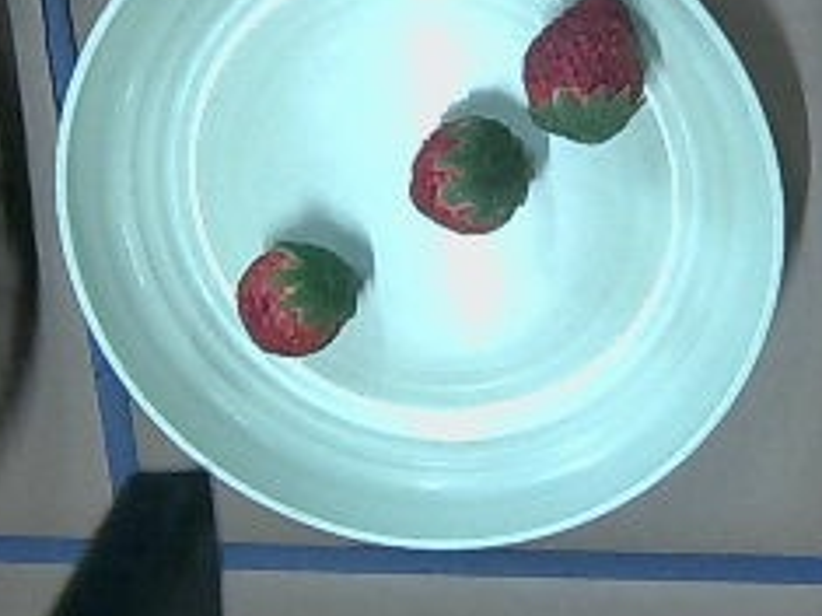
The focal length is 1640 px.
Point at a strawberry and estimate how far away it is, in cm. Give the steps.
Pixel: (585, 57)
Endpoints: (536, 124), (635, 25)
Size in the image = √((635 − 536)² + (124 − 25)²) = 140 px
Physical size ≈ 3.5 cm
Distance = focal length × physical size / size in the image = 1640 × 3.5 / 140 = 41.0 cm
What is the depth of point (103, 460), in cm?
50.2
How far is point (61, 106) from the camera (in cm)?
46.6
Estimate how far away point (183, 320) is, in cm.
46.9
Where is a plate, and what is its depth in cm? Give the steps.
Pixel: (515, 376)
Endpoints: (61, 203), (781, 203)
Size in the image = 781 − 61 = 720 px
Physical size ≈ 19.6 cm
Distance = focal length × physical size / size in the image = 1640 × 19.6 / 720 = 44.6 cm
